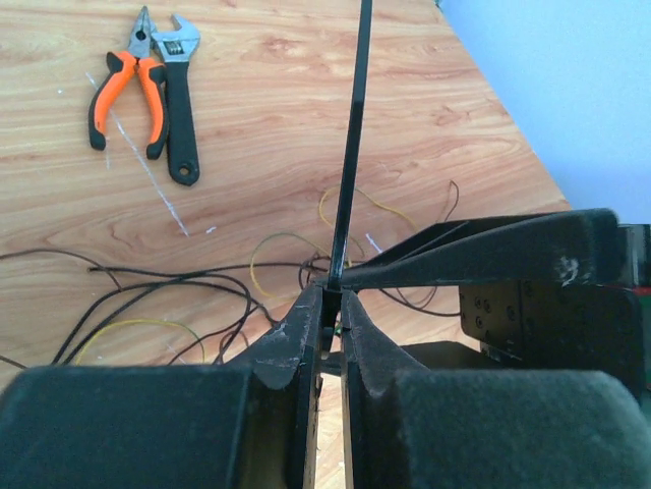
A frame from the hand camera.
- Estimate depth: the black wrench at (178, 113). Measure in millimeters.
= 346
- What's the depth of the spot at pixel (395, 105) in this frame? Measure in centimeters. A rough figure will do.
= 50
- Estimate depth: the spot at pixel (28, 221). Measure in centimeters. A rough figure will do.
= 27
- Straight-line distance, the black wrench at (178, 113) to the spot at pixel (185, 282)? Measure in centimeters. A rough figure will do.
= 15
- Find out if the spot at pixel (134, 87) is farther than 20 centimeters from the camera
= Yes.
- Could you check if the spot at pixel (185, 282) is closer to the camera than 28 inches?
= Yes.
